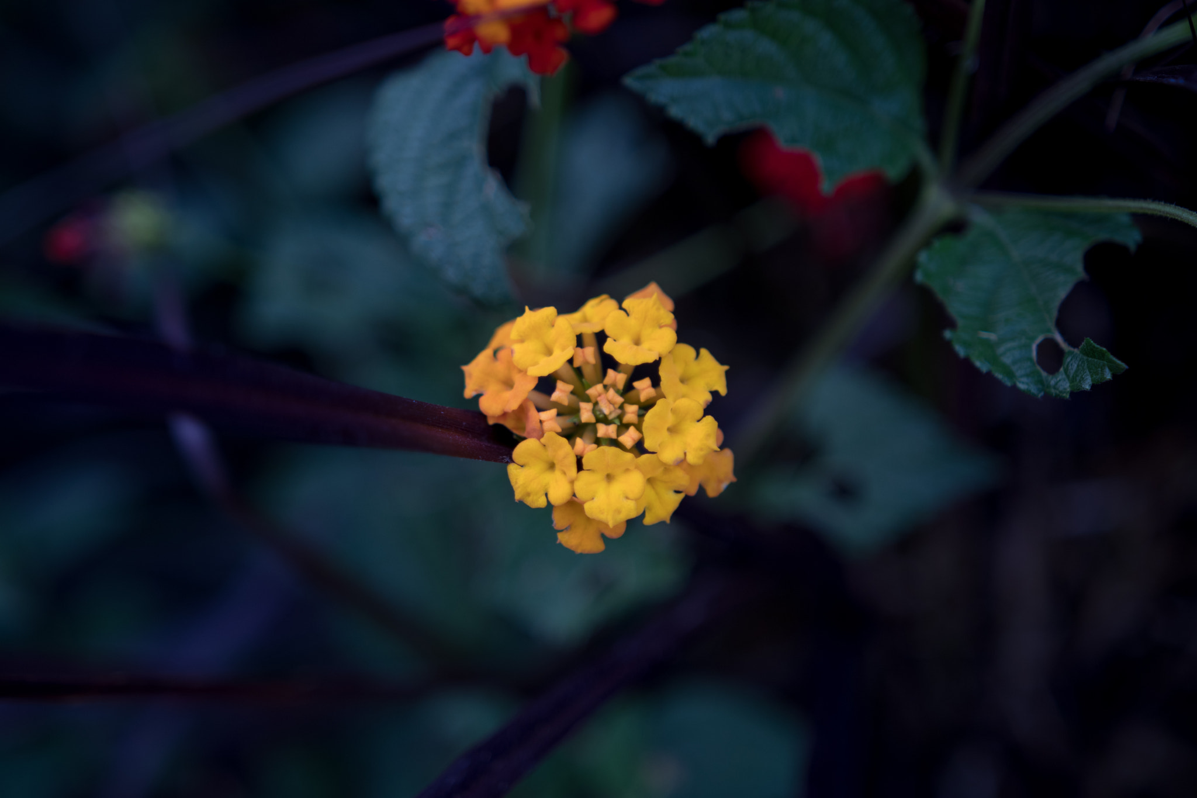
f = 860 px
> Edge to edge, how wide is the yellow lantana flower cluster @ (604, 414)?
3 cm
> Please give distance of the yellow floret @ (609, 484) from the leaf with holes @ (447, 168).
6 cm
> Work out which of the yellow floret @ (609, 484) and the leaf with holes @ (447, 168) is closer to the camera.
the yellow floret
